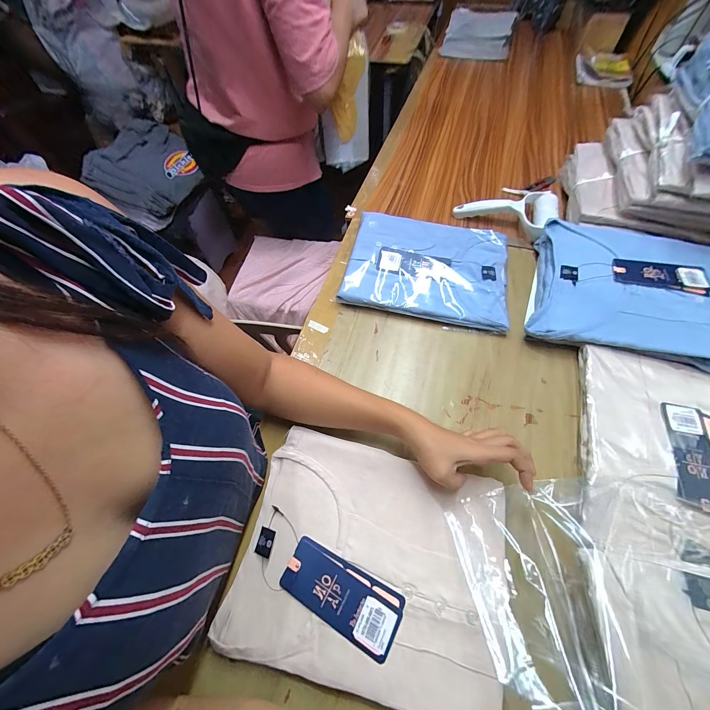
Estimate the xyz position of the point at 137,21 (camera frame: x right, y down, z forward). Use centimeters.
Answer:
(-86.8, -132.8, 118.8)

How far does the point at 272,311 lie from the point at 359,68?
0.610 meters

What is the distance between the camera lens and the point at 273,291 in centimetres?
87.4

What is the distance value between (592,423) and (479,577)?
0.239 meters

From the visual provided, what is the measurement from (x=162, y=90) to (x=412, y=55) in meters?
1.137

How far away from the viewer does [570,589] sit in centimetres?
26.3

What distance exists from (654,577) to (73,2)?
121.24 inches

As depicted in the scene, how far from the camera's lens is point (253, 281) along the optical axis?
89.6 centimetres

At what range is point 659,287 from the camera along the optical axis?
42.5 cm

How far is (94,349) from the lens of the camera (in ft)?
0.519

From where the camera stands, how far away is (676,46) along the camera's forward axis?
0.795m

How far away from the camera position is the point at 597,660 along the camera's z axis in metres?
0.231

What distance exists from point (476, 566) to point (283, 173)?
86.7 centimetres

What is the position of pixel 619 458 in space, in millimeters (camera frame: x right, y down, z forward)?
(310, 121, 349)

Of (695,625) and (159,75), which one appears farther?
(159,75)

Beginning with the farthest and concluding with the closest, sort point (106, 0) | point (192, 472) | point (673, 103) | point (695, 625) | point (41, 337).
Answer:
1. point (106, 0)
2. point (673, 103)
3. point (695, 625)
4. point (192, 472)
5. point (41, 337)

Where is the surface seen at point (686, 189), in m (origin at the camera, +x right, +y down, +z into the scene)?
(0.464, -0.231, 0.417)

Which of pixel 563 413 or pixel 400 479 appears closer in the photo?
pixel 400 479

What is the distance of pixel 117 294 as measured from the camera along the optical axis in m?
0.168

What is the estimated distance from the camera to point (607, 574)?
0.262 m

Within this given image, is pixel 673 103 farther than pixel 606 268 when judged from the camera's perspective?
Yes

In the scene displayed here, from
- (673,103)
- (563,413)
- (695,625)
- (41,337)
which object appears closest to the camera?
(41,337)

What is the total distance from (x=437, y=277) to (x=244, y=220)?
1.509m
